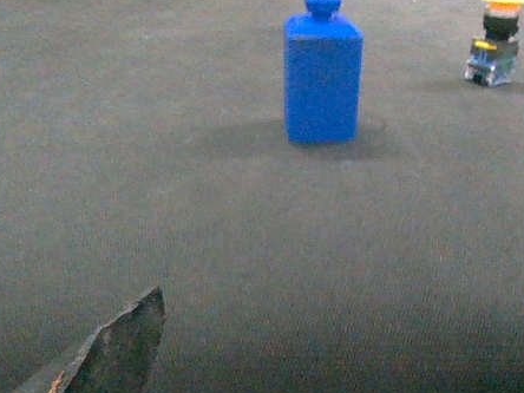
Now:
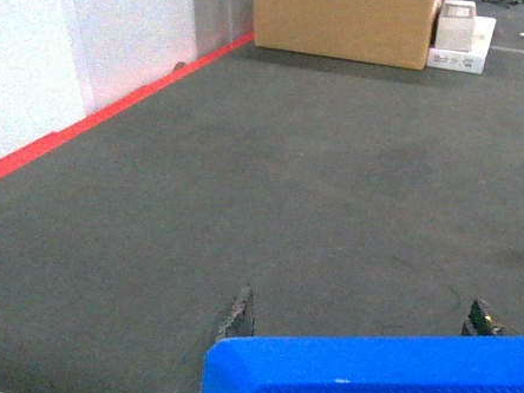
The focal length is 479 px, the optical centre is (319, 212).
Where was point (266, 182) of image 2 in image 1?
[100, 60]
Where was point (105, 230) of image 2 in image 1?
out of view
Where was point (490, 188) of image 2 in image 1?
[388, 46]
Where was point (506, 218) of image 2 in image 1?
[415, 62]
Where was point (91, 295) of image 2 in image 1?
out of view
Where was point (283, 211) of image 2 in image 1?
[126, 78]
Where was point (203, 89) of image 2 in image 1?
[12, 4]
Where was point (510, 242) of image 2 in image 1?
[427, 76]
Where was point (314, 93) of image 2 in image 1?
[162, 3]
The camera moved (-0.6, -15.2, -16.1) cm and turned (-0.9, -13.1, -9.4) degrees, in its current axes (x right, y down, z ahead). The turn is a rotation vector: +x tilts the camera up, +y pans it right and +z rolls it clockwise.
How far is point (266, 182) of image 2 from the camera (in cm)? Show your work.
Same point in image 1: (100, 60)
Lens distortion: small
With the camera's turn undone = (100, 60) rotated by (0.9, 13.1, 9.4) degrees = (246, 39)
Shift in y = 39 - 182 = -143 px
Pixels from centre = 39 - 212 = -173 px
Depth = (focal length * move down - pixels from centre * move ahead) / shift = (479 * (-15.2) - (-173) * (-16.1)) / (-143) = (-7280.8 - 2785.3) / (-143) = -10066.1 / (-143) = 70.4 cm
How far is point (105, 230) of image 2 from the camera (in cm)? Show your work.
Same point in image 1: out of view, so can't triangulate
Estimated depth ≈ 58.3 cm
